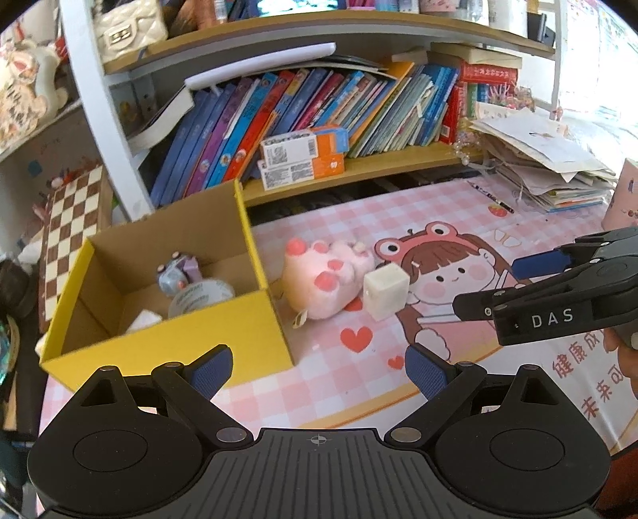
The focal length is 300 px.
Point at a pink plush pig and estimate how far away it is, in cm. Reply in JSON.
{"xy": [322, 276], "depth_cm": 28.5}
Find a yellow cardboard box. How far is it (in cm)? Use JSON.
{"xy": [111, 283], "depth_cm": 37.2}
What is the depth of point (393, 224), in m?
0.452
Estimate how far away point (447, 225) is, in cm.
43.8
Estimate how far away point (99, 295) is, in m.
0.325
